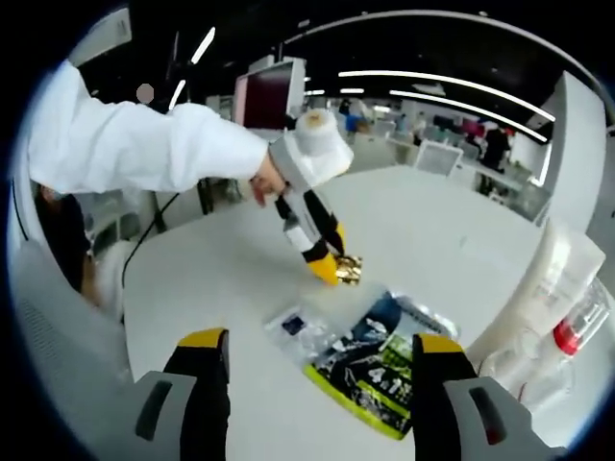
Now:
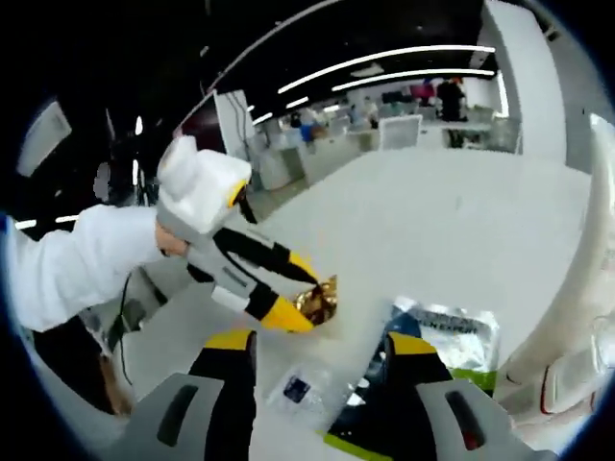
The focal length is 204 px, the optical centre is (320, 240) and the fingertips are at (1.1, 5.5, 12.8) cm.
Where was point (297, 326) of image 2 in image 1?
[328, 276]
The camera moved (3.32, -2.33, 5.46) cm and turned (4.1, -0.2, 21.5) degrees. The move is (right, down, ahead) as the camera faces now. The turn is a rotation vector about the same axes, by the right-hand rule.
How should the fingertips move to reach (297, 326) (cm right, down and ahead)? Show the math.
Same point in image 1: (328, 276)
Lens distortion: too large to triangulate
Depth by eye: about 17.4 cm
Right of the camera: about -2.1 cm
Down from the camera: about 7.8 cm
Offset = (right, down, depth) - fingertips = (-2.1, 7.8, 17.4) - (1.1, 5.5, 12.8) = (-3.2, 2.3, 4.6) cm
Would closing now pinch that exact spot? no
